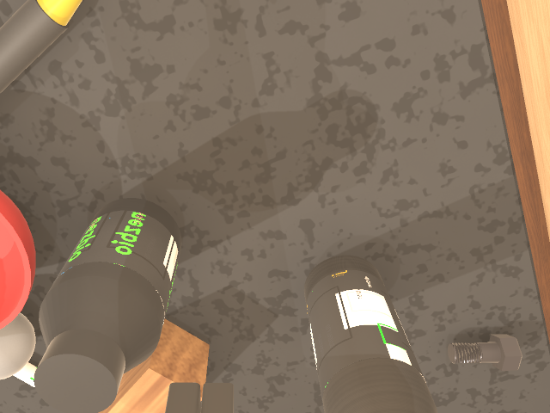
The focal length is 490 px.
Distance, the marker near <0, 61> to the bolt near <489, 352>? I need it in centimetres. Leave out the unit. 29.8
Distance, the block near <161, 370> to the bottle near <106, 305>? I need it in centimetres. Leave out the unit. 8.8
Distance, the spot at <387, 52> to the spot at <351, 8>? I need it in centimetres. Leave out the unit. 2.6
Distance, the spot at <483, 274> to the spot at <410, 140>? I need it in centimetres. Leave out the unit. 9.6
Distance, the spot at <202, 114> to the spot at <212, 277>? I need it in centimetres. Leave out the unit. 9.6
